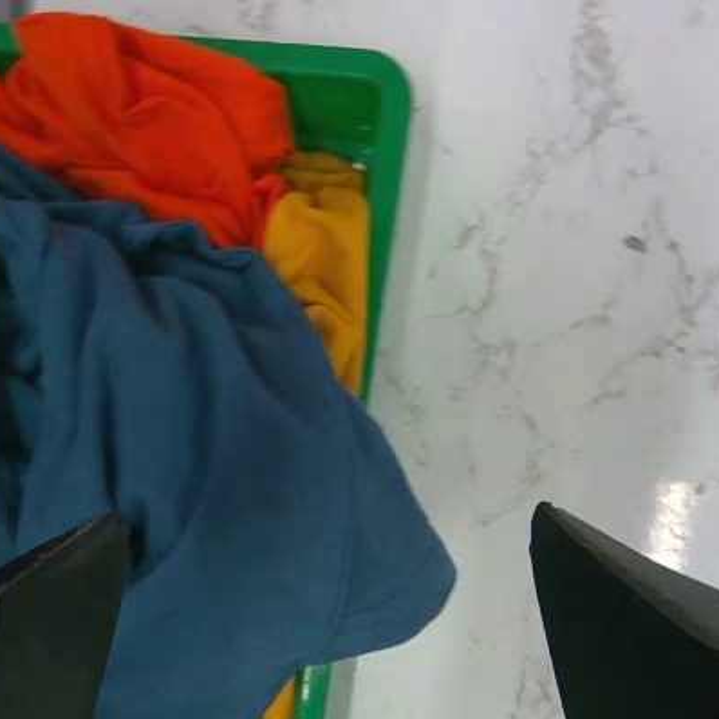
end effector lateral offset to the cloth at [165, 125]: Left: 2.3 inches.
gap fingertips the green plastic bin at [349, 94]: 7.5 inches.
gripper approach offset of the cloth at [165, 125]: 6.4 inches.
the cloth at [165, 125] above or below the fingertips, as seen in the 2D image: Above.
